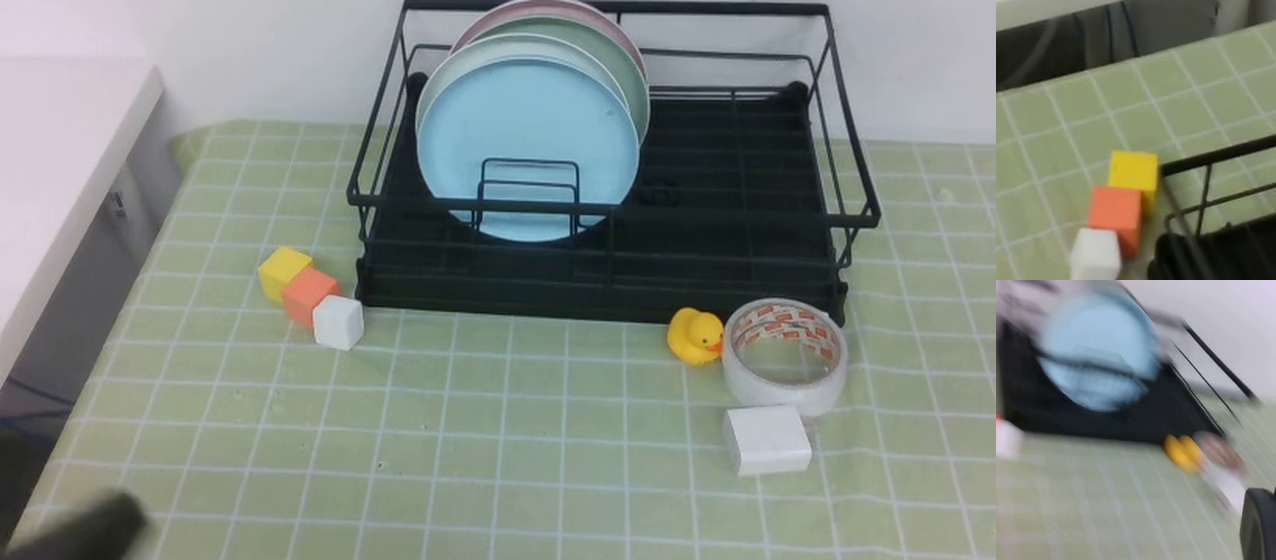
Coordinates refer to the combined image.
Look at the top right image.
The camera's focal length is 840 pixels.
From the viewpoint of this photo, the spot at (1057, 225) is 63.3 centimeters away.
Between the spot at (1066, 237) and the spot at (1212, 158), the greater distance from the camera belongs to the spot at (1066, 237).
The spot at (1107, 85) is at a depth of 72.0 centimeters.
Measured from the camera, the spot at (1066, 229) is 63.1 centimeters away.
